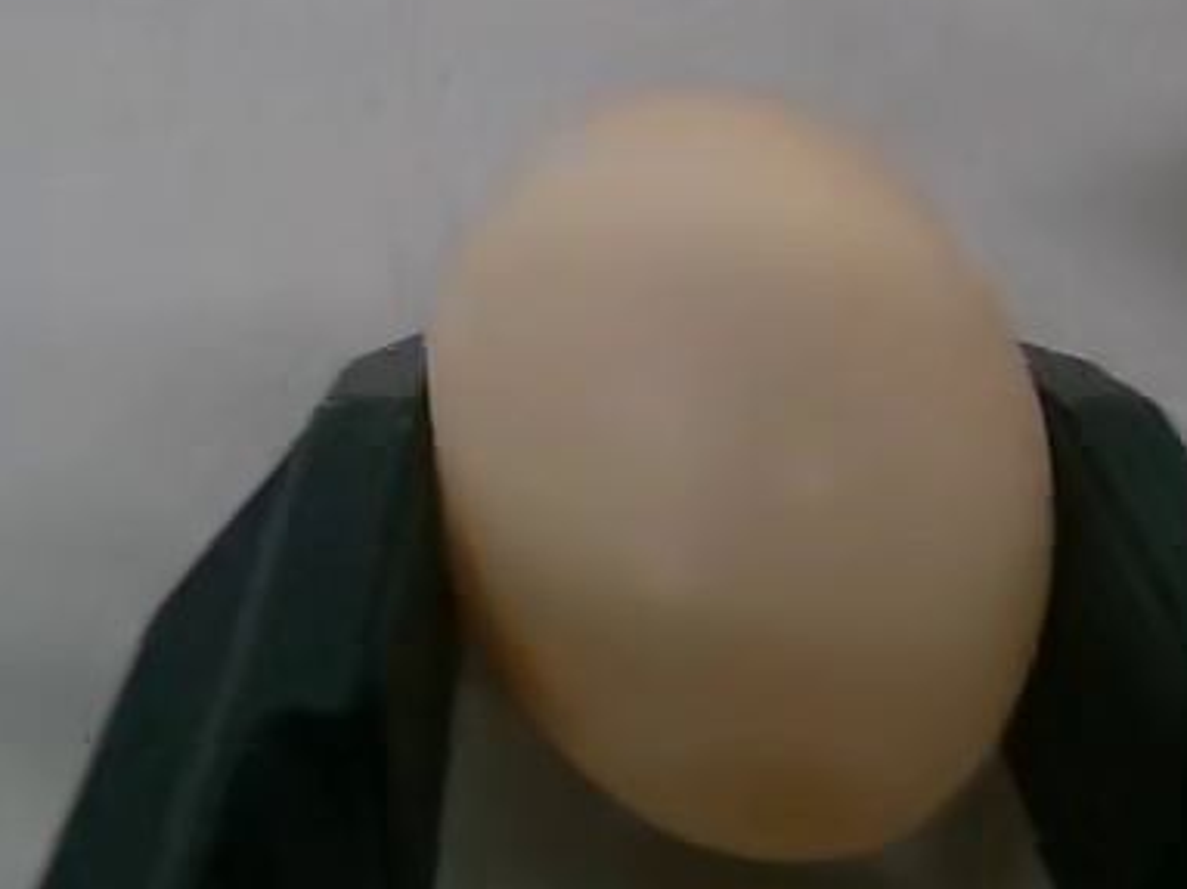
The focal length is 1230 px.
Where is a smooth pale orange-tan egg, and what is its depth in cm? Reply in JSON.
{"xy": [742, 444], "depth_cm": 6.7}
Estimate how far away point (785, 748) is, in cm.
6.7
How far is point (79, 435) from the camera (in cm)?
9.7
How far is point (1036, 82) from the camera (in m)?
0.117
